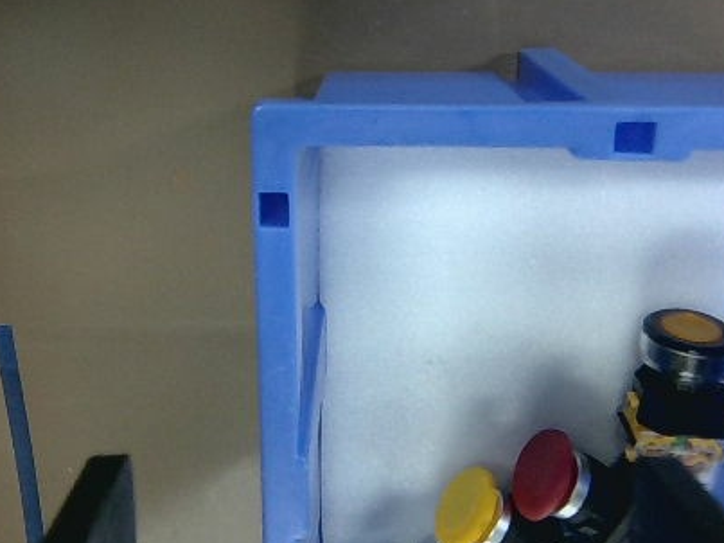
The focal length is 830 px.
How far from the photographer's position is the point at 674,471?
0.452 ft

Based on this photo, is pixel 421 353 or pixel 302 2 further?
pixel 421 353

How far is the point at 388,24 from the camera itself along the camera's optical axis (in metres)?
0.341

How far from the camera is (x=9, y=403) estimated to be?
405mm

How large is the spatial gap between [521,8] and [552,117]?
0.456ft

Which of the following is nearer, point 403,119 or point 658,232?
point 403,119

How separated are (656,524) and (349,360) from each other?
24.5 cm

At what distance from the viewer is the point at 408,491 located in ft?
1.314

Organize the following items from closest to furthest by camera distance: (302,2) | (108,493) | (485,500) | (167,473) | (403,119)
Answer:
(108,493)
(403,119)
(302,2)
(485,500)
(167,473)

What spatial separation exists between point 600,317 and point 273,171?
0.200m

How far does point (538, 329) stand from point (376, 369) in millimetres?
73

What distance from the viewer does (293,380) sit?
9.75 inches

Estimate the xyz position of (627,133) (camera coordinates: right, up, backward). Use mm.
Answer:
(69, 36, -219)

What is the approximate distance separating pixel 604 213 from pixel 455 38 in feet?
0.315

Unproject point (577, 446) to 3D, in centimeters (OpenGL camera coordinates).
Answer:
(9.8, -7.9, -39.5)

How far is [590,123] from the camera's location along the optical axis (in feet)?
0.716

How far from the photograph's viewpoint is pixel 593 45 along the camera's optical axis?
343 mm

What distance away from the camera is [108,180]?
0.365 metres

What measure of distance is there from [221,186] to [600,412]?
0.198 m

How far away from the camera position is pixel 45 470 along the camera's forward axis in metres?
0.417

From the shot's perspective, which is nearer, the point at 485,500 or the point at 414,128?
the point at 414,128

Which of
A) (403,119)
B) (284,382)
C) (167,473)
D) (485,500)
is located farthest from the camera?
(167,473)

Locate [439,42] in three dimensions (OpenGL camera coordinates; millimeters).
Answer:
(32, 95, -343)
